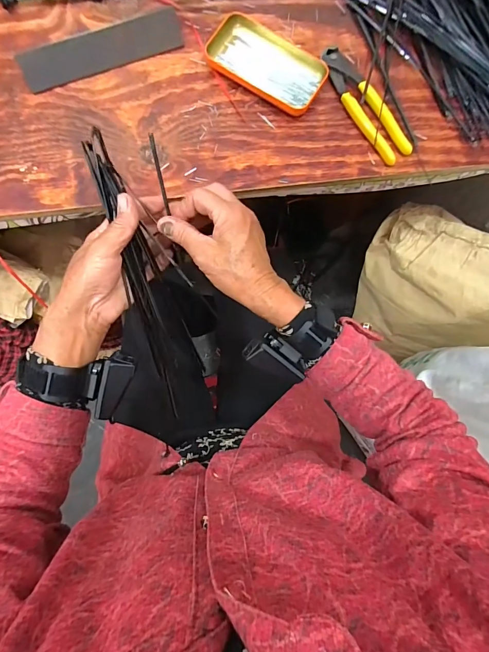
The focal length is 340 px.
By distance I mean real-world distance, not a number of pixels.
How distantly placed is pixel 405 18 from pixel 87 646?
0.705m

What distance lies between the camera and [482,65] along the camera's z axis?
445 mm

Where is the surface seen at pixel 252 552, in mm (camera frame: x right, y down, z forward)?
(5, 143, 217)

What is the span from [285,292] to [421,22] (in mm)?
440

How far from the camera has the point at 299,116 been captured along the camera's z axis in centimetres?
43.4

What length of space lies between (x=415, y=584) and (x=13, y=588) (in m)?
0.256

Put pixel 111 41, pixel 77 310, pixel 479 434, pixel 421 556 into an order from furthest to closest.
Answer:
pixel 479 434 → pixel 111 41 → pixel 77 310 → pixel 421 556

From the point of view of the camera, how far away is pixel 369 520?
24.3cm

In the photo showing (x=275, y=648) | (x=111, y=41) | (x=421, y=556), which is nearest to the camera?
(x=275, y=648)

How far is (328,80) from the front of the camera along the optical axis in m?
0.443

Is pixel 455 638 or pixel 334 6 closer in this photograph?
pixel 455 638

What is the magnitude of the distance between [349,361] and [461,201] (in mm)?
869

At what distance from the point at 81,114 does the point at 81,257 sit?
0.227 metres

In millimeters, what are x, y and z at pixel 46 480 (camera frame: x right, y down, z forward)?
(-187, 146, 325)

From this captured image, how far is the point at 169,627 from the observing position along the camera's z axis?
0.564 feet

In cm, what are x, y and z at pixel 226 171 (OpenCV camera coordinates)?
(-2.2, -19.0, 42.3)

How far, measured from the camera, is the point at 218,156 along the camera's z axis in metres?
0.424

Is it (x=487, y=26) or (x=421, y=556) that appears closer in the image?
(x=421, y=556)

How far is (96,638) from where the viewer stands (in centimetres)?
18.4

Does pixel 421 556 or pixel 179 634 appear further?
pixel 421 556

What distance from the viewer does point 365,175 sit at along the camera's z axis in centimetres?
43.7

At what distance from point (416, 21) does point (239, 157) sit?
1.010 feet

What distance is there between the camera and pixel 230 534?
23.1 centimetres
